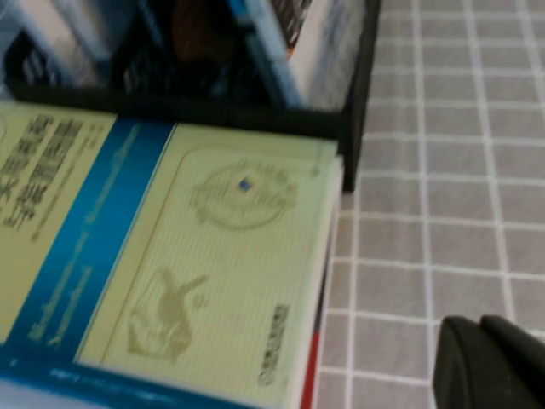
The spot at pixel x=278, y=264 appears at a camera distance of 29.4 cm.
Looking through the camera, the spot at pixel x=70, y=71 is about 40.6 cm away.
The spot at pixel x=140, y=366 appears at a camera distance of 27.1 cm.
The direct distance between the spot at pixel x=34, y=110 and the spot at pixel x=107, y=96 works out to 6.3 cm.
The camera's distance to the spot at pixel x=34, y=110 is greater than its distance to the spot at pixel x=203, y=255 by 7.5 cm.
From where the picture was taken, the spot at pixel x=364, y=172 is about 40.3 cm away.
Taking depth into account, the spot at pixel x=140, y=366 and the spot at pixel x=70, y=71 are 25.0 cm apart.
A straight line from the spot at pixel x=278, y=264 to the spot at pixel x=364, y=172 would be 14.3 cm long.
